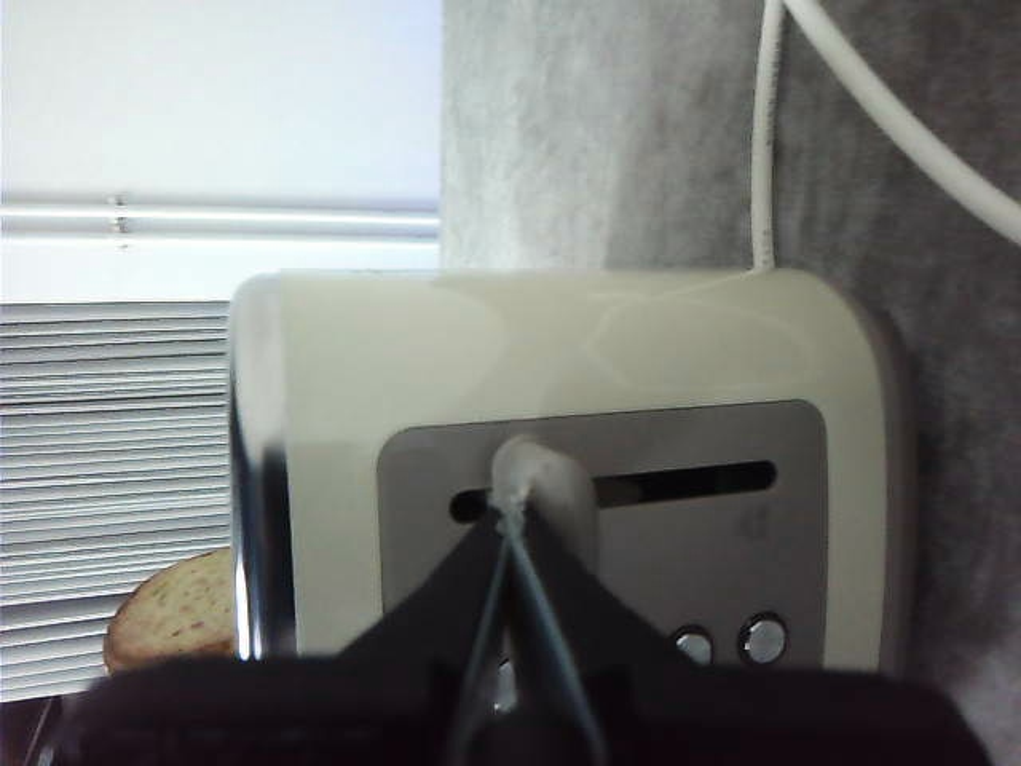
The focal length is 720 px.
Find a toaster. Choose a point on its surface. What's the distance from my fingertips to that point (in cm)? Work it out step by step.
Where the fingertips would meet: at (522, 519), depth ≈ 13.4 cm
Toaster: at (728, 406), depth ≈ 19.0 cm
Forward = object depth − fingertip depth = 19.0 − 13.4 = 5.6 cm
Right of the fingertips ≈ 5.4 cm
Down from the fingertips ≈ -1.9 cm
Straight-line distance = √(forward² + right² + down²) = √(5.6² + 5.4² + (-1.9)²) = 8.0 cm
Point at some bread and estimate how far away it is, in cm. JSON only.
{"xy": [179, 613], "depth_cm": 26.6}
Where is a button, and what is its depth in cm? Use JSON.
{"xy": [763, 634], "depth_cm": 19.5}
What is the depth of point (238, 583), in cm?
15.8
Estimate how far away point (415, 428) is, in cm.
16.1
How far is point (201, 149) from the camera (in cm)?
153.9
